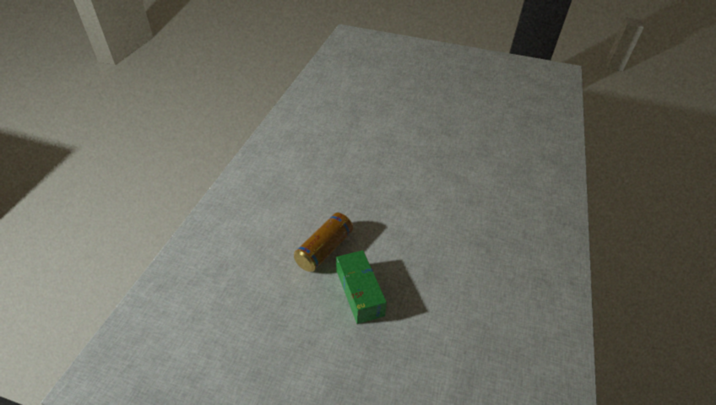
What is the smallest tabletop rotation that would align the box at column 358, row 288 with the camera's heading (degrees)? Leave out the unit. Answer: 21
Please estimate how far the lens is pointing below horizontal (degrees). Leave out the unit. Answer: 46
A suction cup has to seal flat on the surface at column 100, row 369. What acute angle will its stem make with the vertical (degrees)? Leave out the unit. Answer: 0
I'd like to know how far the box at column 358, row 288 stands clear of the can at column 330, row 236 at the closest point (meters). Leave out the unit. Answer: 0.026
